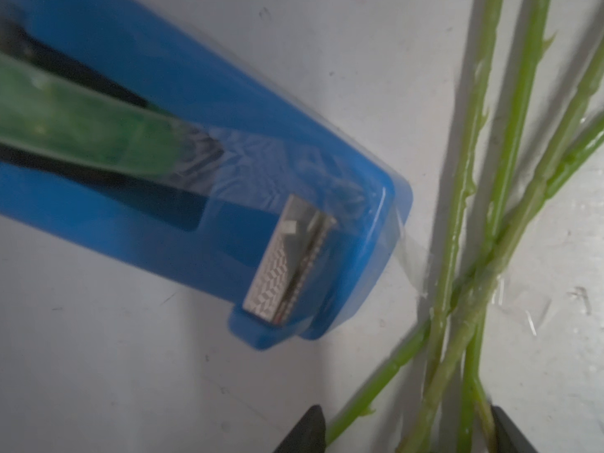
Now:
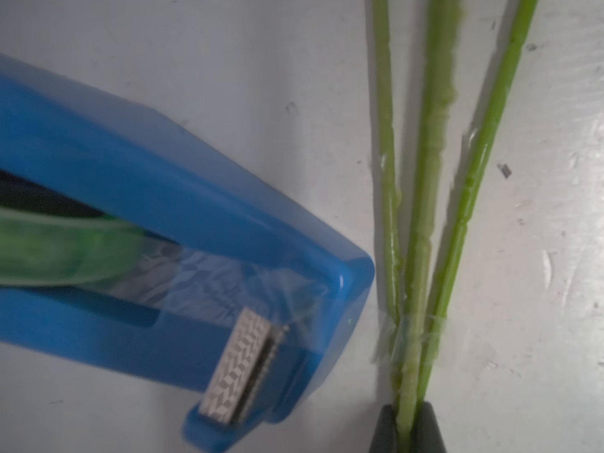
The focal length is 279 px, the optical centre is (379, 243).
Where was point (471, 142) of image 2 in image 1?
moved
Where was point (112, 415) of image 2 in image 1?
[124, 330]
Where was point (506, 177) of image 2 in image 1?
moved
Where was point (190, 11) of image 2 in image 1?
out of view
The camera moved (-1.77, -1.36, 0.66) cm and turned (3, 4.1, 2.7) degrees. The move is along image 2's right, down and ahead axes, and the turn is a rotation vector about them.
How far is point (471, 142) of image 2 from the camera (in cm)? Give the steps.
In image 1: it moved, so can't triangulate
Depth by eye ≈ 8.0 cm
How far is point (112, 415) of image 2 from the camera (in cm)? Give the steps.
In image 1: (124, 330)
Lens distortion: small, but non-square pixels can throw off triangulation
Depth by eye ≈ 10.7 cm
